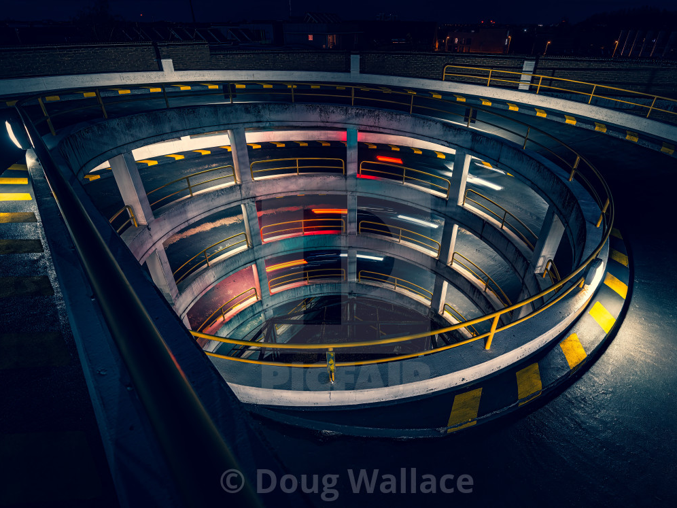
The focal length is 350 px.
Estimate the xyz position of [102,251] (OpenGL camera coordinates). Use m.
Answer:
(-1.33, 0.01, -2.03)

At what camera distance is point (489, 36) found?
48026 mm

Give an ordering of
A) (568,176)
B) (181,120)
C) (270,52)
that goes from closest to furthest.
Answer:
(568,176), (181,120), (270,52)

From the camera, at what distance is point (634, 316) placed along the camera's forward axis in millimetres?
5625

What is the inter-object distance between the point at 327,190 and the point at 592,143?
10175 mm

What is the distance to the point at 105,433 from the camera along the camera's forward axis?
196 centimetres

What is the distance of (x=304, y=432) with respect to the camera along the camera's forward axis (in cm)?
433

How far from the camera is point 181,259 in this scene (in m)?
16.3

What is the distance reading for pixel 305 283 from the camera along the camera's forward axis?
19.0m

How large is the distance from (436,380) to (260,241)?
42.2ft

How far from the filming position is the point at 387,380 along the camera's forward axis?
4809mm

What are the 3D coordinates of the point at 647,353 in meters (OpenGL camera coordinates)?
(4.50, -1.45, -5.04)

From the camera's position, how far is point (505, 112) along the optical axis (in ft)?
54.6

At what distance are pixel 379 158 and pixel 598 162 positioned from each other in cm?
1099

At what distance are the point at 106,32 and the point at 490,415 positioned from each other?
4075 cm

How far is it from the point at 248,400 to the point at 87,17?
1707 inches

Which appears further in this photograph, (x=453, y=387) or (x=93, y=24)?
(x=93, y=24)

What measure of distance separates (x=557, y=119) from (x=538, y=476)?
53.5 feet

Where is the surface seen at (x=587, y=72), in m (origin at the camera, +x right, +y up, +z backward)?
(12.32, 8.97, -17.18)

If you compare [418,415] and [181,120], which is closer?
[418,415]

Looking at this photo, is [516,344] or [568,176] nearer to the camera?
[516,344]

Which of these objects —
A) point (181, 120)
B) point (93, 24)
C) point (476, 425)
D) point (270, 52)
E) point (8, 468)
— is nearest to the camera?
point (8, 468)

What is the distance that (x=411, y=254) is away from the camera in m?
16.1
